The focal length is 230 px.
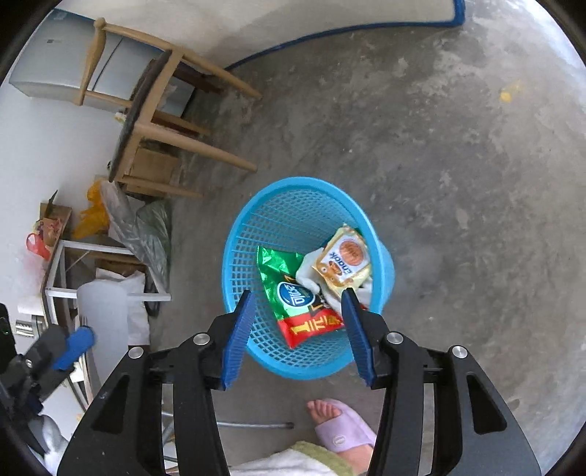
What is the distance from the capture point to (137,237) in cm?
99.8

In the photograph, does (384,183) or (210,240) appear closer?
(384,183)

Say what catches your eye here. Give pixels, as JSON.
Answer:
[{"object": "green foil wrapper", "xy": [282, 273]}, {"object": "white crumpled tissue", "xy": [306, 271]}]

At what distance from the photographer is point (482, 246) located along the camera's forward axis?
311 millimetres

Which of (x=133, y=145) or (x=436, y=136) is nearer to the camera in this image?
(x=436, y=136)

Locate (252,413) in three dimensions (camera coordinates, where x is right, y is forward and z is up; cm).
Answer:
(-16.2, 61.1, -60.9)

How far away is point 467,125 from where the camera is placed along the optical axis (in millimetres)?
326

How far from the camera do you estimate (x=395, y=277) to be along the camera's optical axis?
41.2 centimetres

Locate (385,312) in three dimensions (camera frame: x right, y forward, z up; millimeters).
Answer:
(175, 419, -144)

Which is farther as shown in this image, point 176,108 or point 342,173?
point 176,108

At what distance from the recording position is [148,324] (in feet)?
4.270

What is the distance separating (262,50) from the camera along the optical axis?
0.766m

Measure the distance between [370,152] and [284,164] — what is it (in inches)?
10.24

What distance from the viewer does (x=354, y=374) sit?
17.26 inches

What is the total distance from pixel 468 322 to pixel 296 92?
0.794 m

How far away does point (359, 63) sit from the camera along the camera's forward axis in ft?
1.630

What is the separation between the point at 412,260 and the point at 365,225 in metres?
0.215

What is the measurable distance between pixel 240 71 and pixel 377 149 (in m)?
0.949
